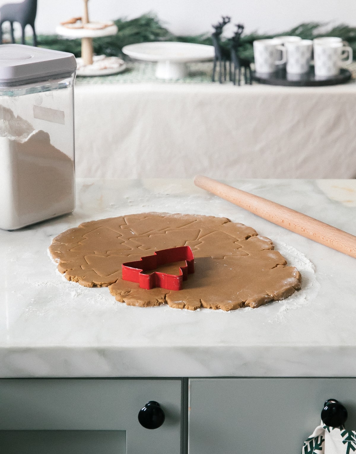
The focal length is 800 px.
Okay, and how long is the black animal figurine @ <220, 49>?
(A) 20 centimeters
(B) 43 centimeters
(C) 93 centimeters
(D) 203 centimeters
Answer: A
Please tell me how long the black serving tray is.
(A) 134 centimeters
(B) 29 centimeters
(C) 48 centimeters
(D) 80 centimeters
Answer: B
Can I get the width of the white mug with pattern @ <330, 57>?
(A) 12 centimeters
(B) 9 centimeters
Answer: A
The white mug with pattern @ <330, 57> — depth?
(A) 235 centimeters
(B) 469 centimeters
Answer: A
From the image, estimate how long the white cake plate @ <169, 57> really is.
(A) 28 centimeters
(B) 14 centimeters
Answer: A
